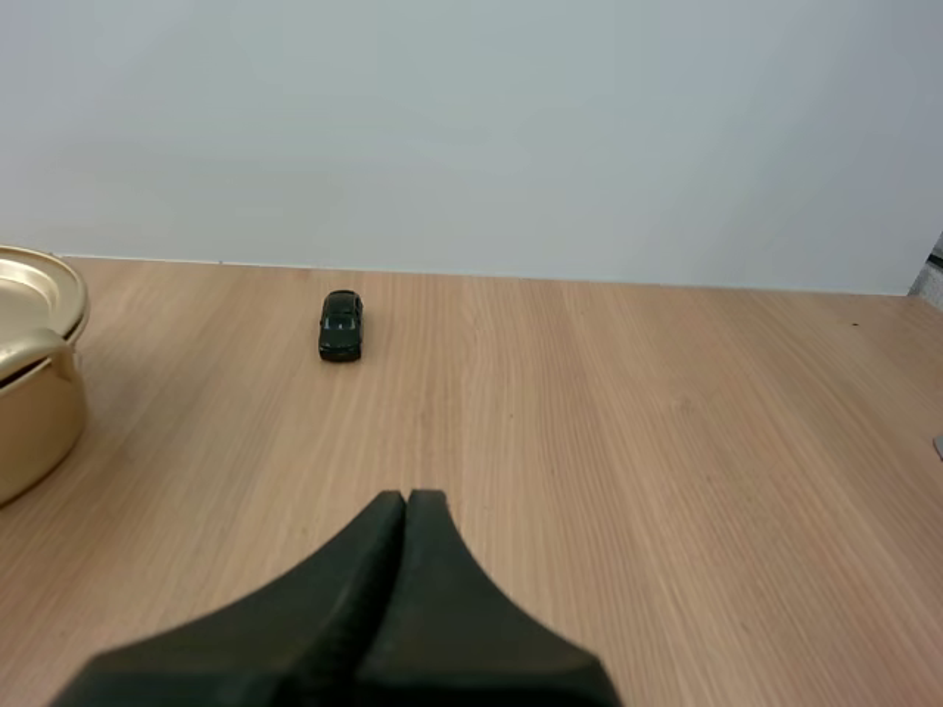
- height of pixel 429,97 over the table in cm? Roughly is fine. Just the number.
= 14
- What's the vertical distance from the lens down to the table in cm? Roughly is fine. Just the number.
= 22
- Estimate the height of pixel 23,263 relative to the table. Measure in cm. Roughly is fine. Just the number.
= 7
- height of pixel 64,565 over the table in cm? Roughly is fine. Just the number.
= 0
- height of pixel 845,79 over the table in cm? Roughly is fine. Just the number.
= 17
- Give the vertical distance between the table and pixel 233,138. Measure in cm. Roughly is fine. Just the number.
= 10
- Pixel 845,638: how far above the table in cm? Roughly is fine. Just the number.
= 0
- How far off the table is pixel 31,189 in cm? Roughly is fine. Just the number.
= 6
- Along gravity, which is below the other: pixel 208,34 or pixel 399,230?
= pixel 399,230
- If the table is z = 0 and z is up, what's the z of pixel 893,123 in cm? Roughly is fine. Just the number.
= 14
